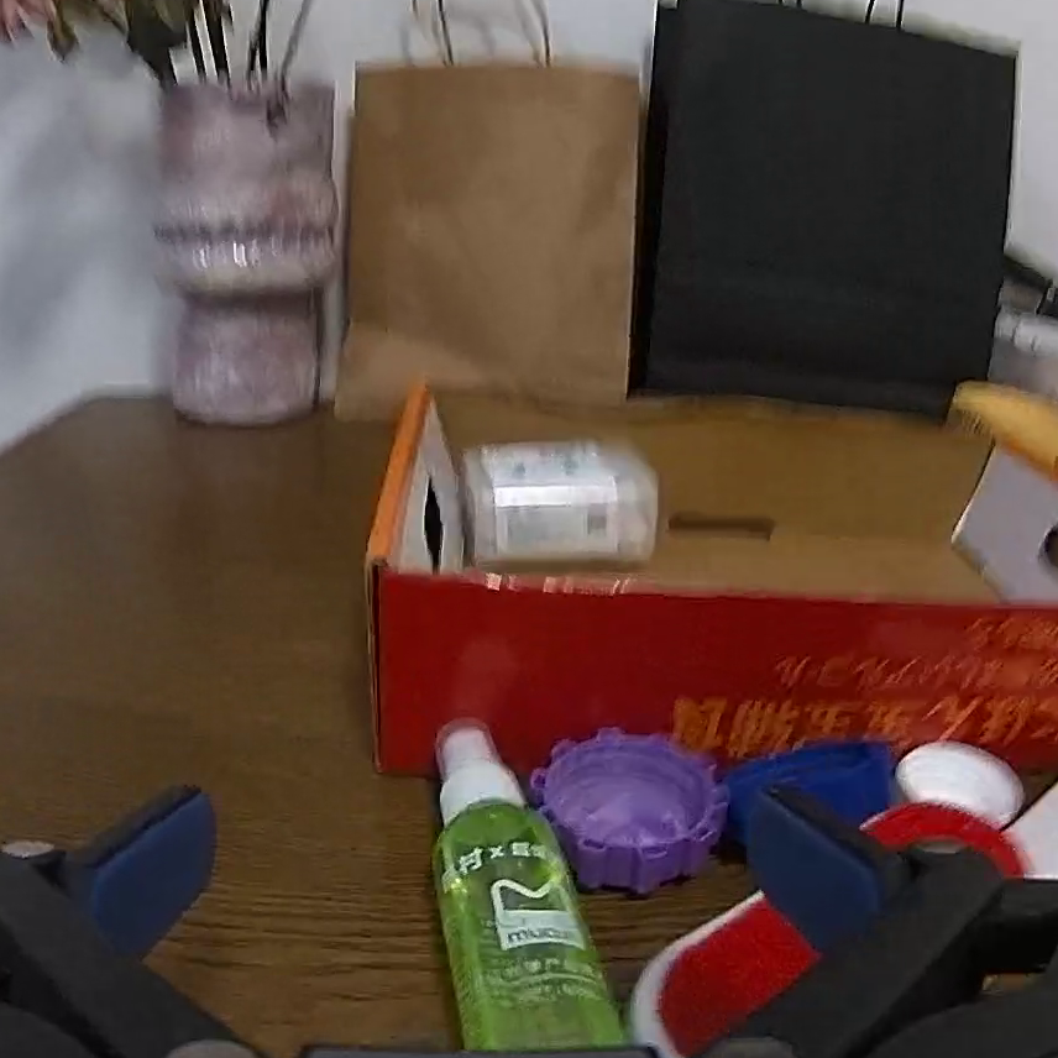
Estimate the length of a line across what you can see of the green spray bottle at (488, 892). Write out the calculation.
Real size ≈ 3.1 cm
Edges: (437, 902), (570, 878)
Size in the image = √((570 − 437)² + (902 − 878)²) = 135 px
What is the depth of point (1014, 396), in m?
0.55
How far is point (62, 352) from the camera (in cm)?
72.2
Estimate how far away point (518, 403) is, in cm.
46.6
